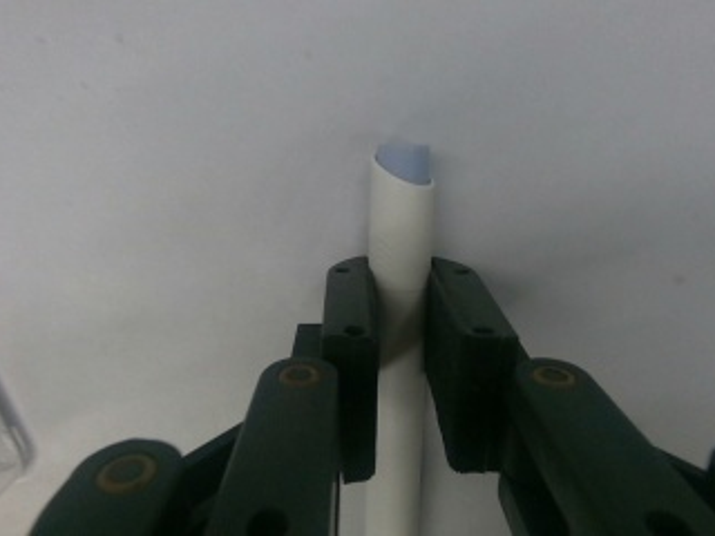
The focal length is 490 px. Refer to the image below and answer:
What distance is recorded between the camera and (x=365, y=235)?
0.349 feet

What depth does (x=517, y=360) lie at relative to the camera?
0.07 meters

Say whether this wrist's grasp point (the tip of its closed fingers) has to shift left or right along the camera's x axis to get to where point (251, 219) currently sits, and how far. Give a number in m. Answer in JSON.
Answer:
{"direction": "left", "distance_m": 0.029}

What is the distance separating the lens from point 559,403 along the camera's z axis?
6.1cm

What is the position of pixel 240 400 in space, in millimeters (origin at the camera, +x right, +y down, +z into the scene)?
(-29, 32, 117)

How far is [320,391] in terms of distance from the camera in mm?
61

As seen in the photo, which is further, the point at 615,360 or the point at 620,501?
the point at 615,360

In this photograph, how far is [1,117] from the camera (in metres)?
0.10

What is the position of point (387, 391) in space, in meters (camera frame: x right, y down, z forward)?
(0.006, 0.023, 0.092)

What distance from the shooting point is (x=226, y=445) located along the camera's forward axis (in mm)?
63

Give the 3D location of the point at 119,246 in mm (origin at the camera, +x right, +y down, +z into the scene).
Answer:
(-54, -5, 108)

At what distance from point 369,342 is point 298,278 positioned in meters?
0.04

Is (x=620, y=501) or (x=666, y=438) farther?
(x=666, y=438)

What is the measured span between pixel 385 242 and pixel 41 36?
0.08 meters

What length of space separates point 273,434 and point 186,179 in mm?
69

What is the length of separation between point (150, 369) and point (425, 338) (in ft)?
0.22

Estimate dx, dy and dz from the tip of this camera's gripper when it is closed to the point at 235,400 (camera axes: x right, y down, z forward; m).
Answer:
(-0.036, 0.026, 0.005)

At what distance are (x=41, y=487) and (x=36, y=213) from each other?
0.07m

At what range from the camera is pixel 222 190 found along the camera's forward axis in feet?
0.34

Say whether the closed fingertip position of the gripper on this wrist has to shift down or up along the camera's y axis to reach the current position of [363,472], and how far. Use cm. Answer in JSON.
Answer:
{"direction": "down", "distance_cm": 2.4}

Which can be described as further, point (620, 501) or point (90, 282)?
point (90, 282)

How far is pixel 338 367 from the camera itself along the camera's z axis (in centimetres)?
6.9

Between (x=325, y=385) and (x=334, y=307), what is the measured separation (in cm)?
1.6

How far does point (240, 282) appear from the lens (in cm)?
11.0

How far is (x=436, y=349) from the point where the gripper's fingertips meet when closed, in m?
0.03
